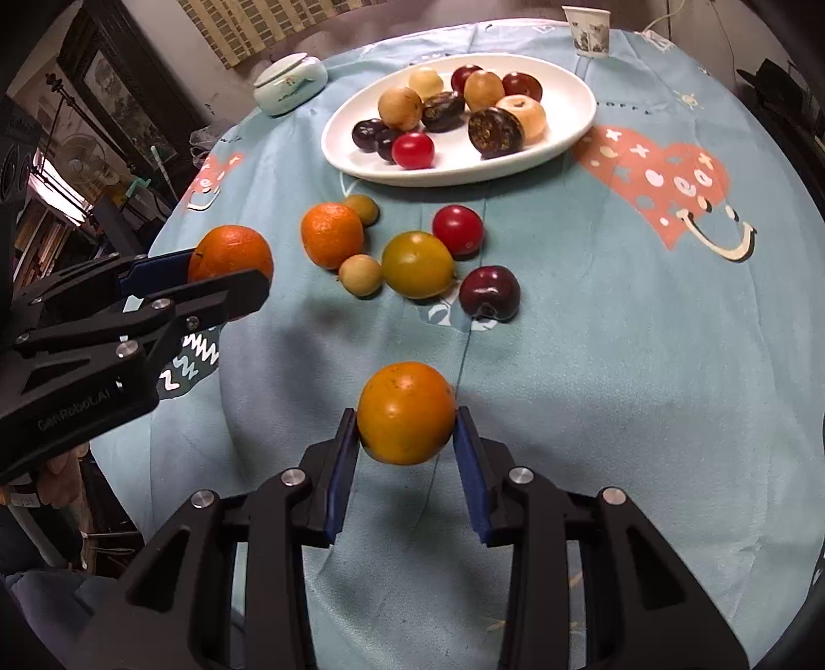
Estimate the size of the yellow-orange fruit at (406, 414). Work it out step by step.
Real size ≈ 3.6 cm
Edges: (406, 362), (406, 465)
Apparent size = 465 - 362 = 103 px
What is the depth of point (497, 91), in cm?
19.9
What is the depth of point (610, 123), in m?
0.195
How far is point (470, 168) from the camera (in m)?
0.170
